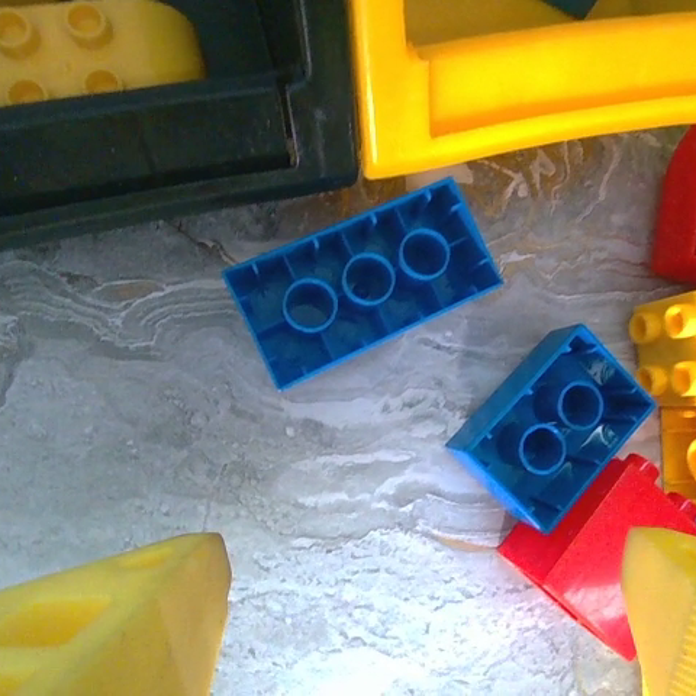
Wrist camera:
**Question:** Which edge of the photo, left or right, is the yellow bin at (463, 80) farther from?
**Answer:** Left

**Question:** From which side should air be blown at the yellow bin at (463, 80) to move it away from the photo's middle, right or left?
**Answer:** Left

